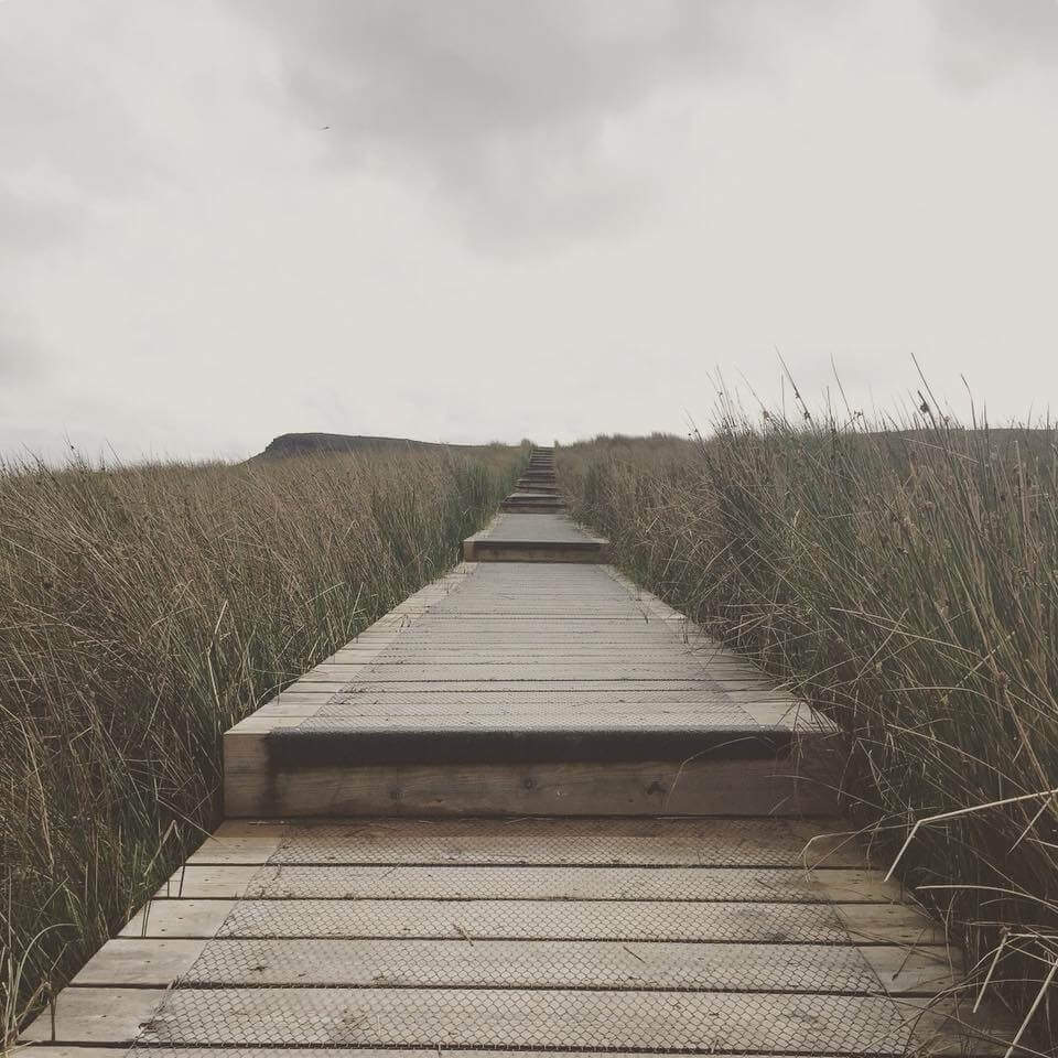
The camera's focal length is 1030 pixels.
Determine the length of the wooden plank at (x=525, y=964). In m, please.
1.209 meters

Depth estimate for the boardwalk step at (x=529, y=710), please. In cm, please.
204.6 centimeters

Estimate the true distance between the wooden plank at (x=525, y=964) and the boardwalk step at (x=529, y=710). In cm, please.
64.0 centimeters

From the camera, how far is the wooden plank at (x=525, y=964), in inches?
57.5 inches

